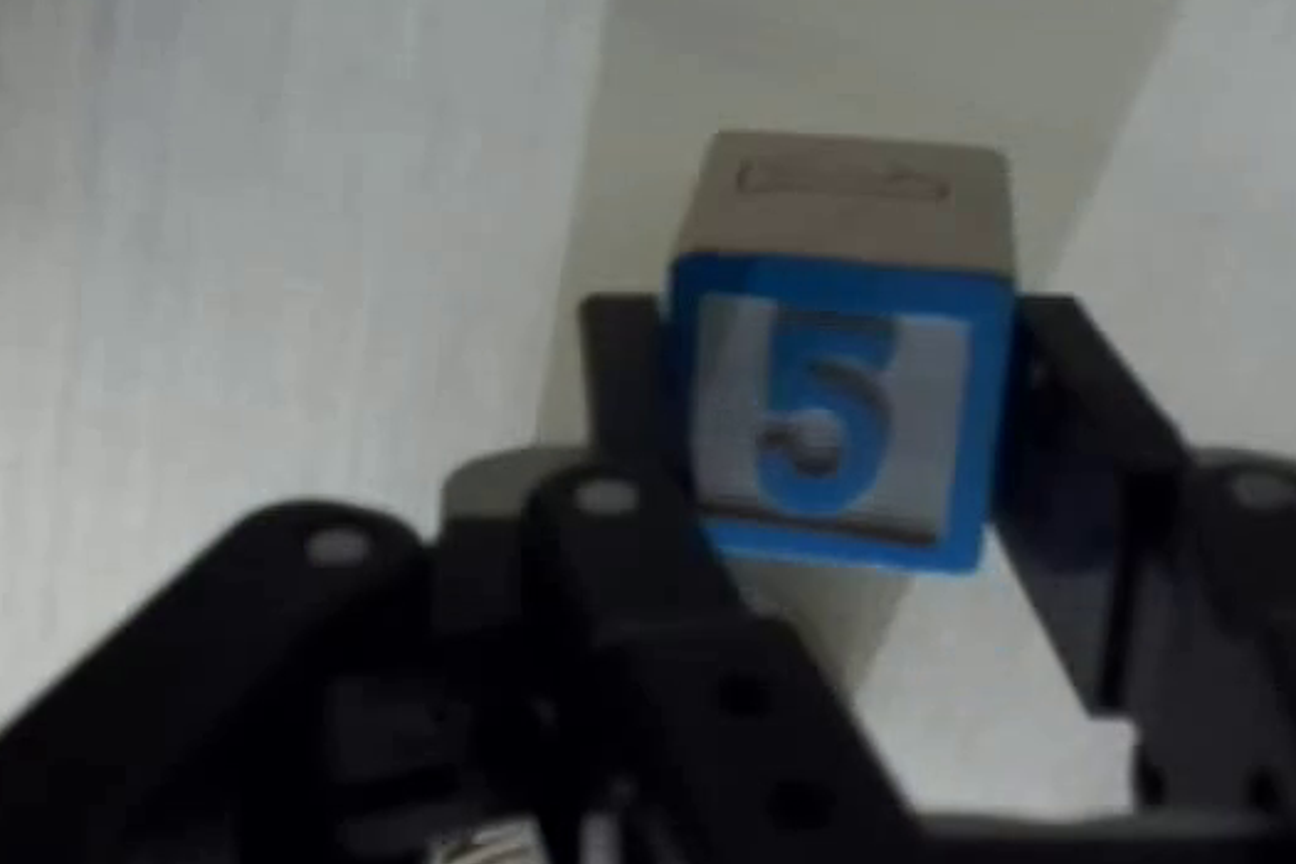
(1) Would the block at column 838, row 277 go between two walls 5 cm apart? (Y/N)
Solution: Y
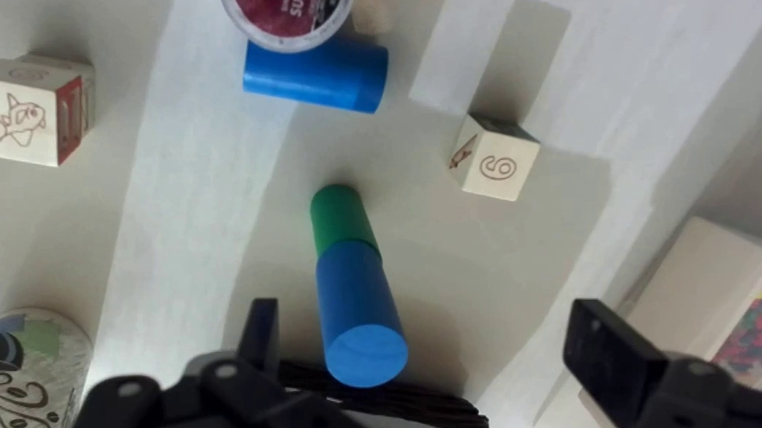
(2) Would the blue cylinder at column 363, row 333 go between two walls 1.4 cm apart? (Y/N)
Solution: N
